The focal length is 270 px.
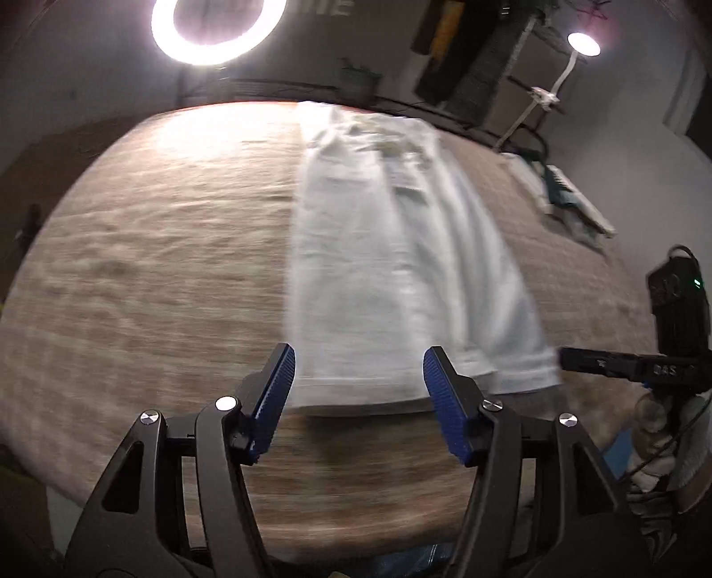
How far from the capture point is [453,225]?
275 millimetres

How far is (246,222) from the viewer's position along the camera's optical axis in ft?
0.761

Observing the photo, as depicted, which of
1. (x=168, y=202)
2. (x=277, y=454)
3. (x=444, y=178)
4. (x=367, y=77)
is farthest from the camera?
(x=367, y=77)

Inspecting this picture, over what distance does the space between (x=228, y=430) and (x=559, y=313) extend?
1.075 feet

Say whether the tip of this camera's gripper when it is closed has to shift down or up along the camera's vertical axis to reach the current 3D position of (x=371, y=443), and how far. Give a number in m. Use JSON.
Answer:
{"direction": "down", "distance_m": 0.059}

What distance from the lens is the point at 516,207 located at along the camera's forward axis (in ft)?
1.269

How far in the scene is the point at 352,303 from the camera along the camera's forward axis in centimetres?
19.2

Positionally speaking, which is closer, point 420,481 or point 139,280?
point 420,481

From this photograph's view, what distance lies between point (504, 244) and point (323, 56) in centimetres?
143.3

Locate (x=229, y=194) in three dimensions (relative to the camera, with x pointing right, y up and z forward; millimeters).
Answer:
(-129, 91, 251)

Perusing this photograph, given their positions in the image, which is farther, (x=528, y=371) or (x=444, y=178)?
(x=444, y=178)

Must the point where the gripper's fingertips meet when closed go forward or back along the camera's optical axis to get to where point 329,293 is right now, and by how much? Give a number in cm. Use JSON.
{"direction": "forward", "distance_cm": 6.2}

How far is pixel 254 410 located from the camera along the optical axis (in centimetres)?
7.2

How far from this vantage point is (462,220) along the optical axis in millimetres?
282

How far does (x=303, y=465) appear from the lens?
0.416ft

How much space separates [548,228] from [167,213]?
544 mm

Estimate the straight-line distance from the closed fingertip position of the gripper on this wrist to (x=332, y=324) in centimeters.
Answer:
5.0

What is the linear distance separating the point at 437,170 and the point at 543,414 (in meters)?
0.328

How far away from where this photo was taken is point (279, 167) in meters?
0.297

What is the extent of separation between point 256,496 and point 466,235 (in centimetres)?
28.4

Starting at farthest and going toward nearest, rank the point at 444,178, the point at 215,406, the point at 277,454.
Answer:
the point at 444,178 → the point at 277,454 → the point at 215,406

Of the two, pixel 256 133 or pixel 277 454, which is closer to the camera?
pixel 277 454

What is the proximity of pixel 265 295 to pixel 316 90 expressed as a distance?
1.045m

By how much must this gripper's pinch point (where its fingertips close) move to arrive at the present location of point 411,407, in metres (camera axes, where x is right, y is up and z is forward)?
(0.035, -0.041, 0.024)

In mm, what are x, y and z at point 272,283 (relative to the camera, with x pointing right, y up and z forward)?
(-62, 0, 197)

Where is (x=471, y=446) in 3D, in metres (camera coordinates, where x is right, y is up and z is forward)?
(0.032, -0.045, 0.062)

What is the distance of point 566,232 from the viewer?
40.5 centimetres
